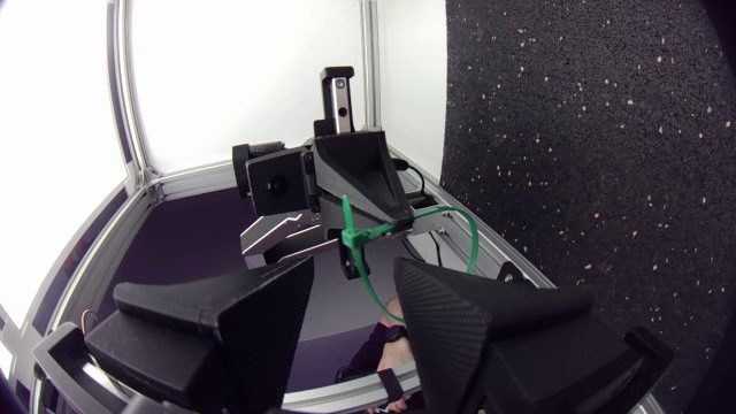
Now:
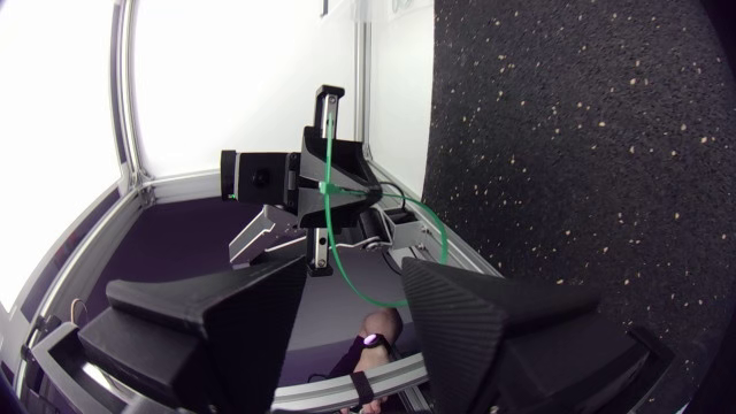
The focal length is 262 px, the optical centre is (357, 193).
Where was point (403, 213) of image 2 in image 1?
[421, 196]
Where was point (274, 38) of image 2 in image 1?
[276, 23]
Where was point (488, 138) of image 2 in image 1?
[510, 116]
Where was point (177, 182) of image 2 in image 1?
[186, 177]
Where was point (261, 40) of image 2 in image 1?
[263, 26]
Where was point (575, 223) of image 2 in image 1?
[604, 206]
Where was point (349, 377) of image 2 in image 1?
[376, 376]
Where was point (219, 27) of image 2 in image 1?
[218, 16]
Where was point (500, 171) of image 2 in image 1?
[525, 151]
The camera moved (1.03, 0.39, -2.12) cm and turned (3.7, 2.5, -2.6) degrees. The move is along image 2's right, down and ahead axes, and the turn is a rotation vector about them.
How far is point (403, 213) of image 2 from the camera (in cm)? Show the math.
Match in image 1: (421, 196)
Lens distortion: small
With the camera's turn undone = (421, 196) rotated by (-3.7, -2.5, 2.6) degrees = (409, 215)
Parallax in x = 409 - 403 = 6 px, too small to triangulate
Depth by eye ≈ 51.7 cm
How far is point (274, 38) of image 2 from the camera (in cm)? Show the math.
Match in image 1: (276, 23)
Lens distortion: too large to triangulate
Depth by eye ≈ 63.2 cm
